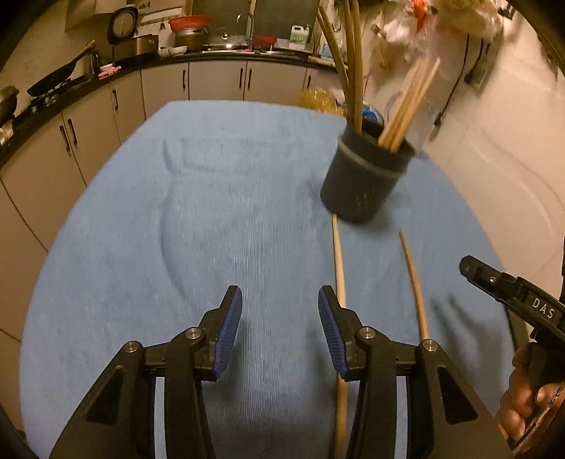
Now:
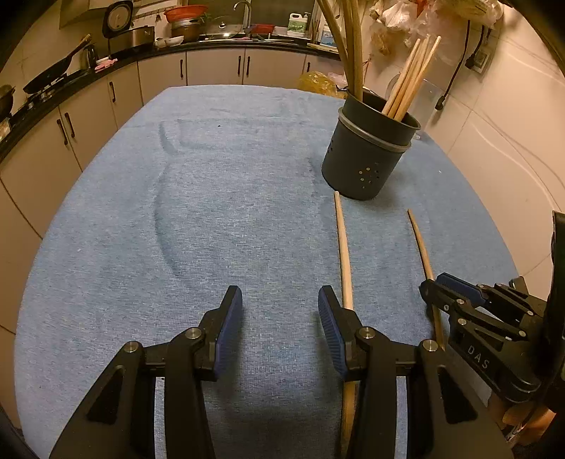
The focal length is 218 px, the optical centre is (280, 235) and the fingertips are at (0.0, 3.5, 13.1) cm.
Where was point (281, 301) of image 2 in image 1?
[280, 320]
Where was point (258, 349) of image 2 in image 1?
[258, 364]
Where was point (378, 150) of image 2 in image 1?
[375, 176]
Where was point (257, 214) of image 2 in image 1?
[258, 239]
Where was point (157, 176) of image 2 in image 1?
[161, 197]
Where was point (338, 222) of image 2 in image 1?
[335, 246]
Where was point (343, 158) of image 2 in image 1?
[341, 183]
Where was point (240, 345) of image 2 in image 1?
[240, 358]
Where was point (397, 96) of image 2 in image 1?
[394, 123]
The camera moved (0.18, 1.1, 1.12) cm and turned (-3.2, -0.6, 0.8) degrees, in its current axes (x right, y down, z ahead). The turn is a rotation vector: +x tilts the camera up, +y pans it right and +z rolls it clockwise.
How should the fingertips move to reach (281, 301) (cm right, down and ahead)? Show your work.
In image 1: (280, 320)
Lens distortion: small
With the camera's turn undone = (280, 320) rotated by (3.2, 0.6, -0.8) degrees = (283, 306)
Disparity in y = 306 - 301 = 5 px, too small to triangulate
Depth ≈ 14.8 cm
Right of the camera ≈ 0.0 cm
Down from the camera ≈ 4.7 cm
From the fingertips = (right, down, depth) - fingertips = (0.0, 4.7, 14.8) - (0.0, 3.5, 13.1) = (0.0, 1.2, 1.7) cm
Between the fingers? maybe
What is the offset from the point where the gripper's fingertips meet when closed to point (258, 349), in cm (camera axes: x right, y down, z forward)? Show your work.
In image 1: (258, 364)
Lens distortion: too large to triangulate
Depth ≈ 12.5 cm
Right of the camera ≈ -1.4 cm
Down from the camera ≈ 7.3 cm
From the fingertips = (right, down, depth) - fingertips = (-1.4, 7.3, 12.5) - (0.0, 3.5, 13.1) = (-1.4, 3.8, -0.6) cm
Between the fingers? no
